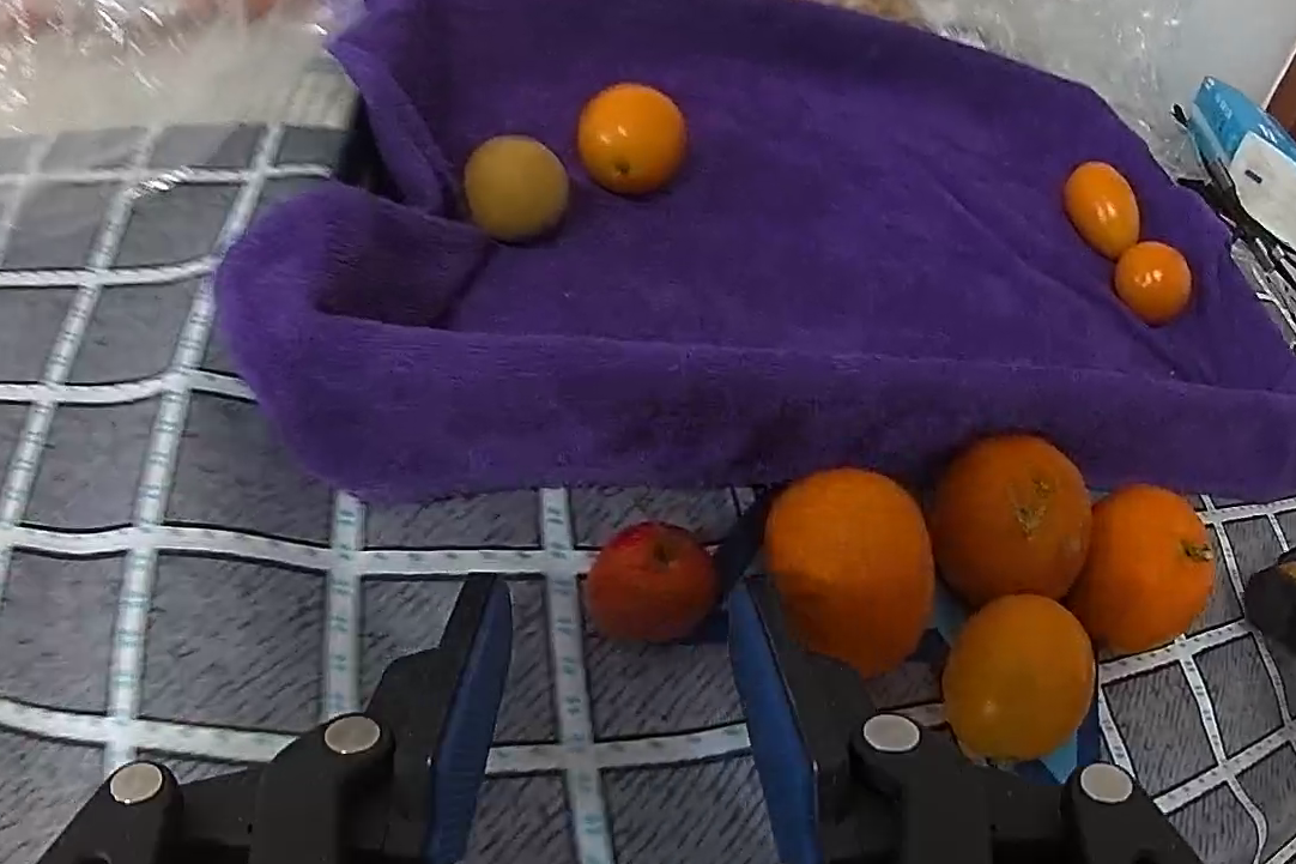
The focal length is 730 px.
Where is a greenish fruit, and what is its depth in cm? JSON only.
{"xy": [515, 188], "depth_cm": 17.4}
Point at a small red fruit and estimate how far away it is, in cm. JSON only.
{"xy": [653, 580], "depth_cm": 12.6}
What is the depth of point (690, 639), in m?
0.137
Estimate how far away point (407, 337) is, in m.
0.121
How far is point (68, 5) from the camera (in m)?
0.183
